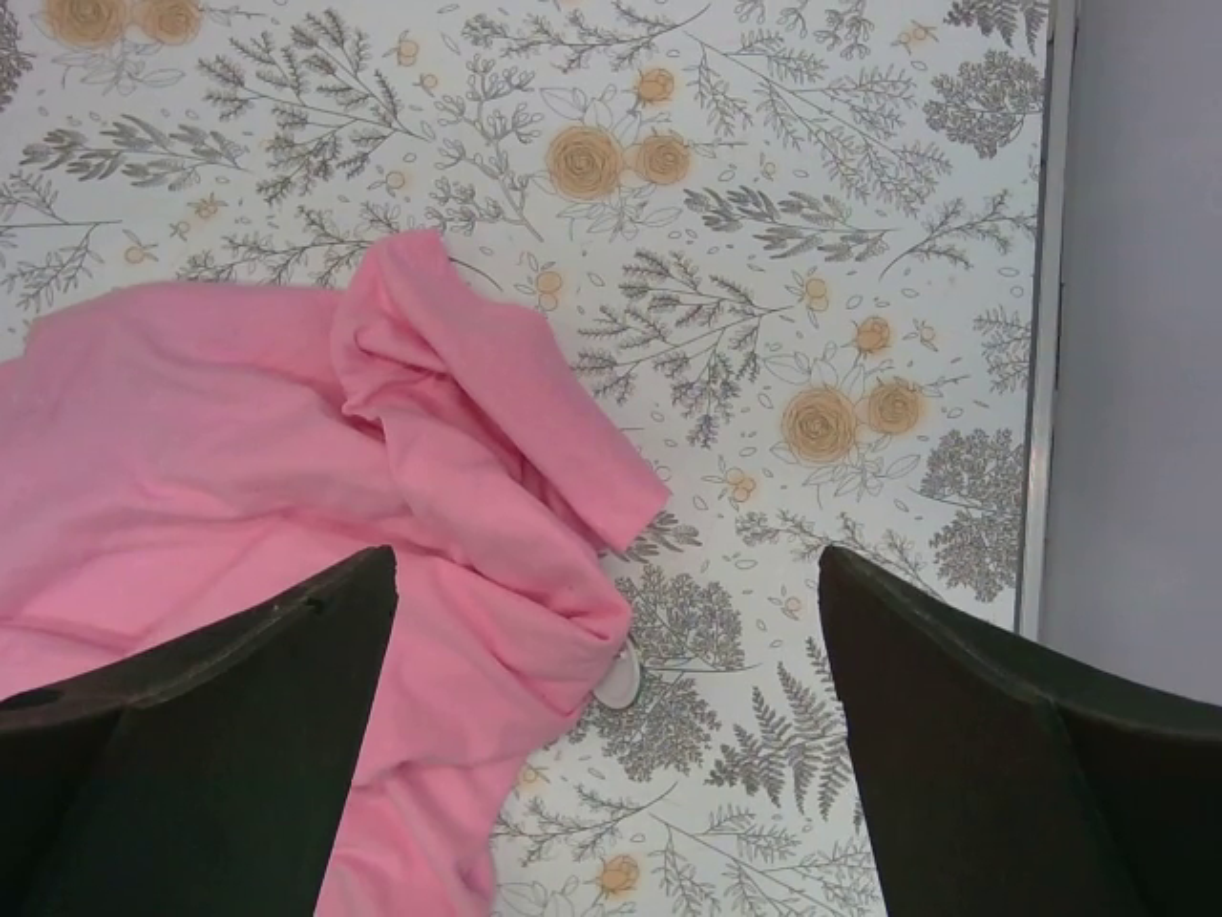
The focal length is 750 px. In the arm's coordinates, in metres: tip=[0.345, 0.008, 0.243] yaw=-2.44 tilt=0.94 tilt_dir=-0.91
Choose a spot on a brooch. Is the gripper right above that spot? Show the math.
Brooch: at (621, 677)
Where the gripper would land: (586, 538)
Error right in the image ≈ 0.019 m
Error up in the image ≈ -0.069 m
Image right, in the arm's axes = (cos(yaw), sin(yaw)) = (cos(-2.44), sin(-2.44)) = (-0.764, -0.645)
Image up, in the arm's axes = (-sin(yaw), cos(yaw)) = (0.645, -0.764)
Move = error right * image right + error up * image up = 0.019 * (-0.764, -0.645) + (-0.069) * (0.645, -0.764) = (-0.059, 0.040) m
Goal = tip + move = (0.345, 0.008) + (-0.059, 0.040) = (0.286, 0.048) m
Length of the move = sqrt((-0.059)^2 + 0.040^2) = 0.071 m
Lined up (within 0.02 m)? 0.071 >= 0.02, so no
